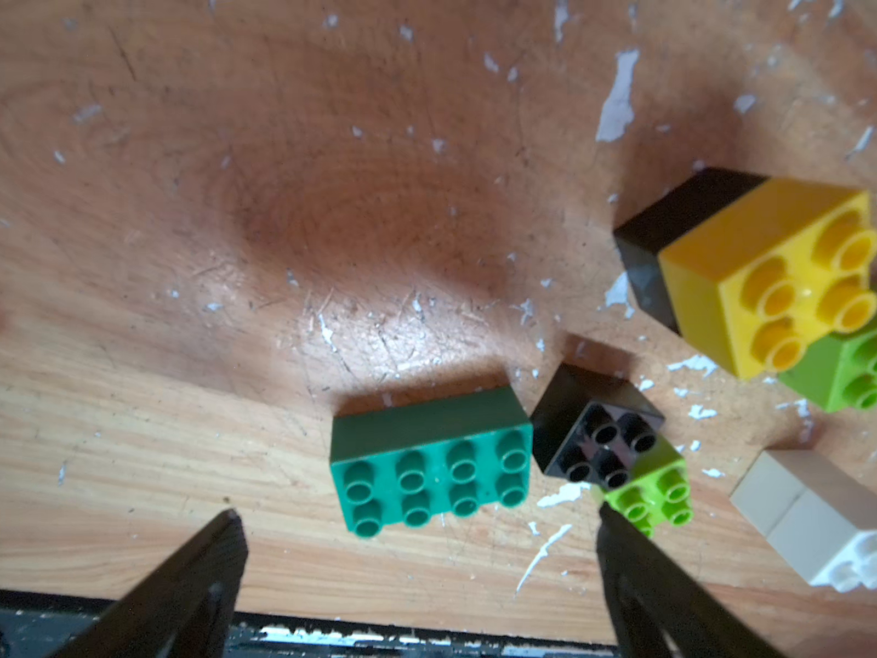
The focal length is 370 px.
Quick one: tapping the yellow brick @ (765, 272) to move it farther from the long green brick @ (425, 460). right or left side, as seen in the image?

left

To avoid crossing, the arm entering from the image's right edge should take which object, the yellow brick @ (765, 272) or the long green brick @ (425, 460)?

the yellow brick

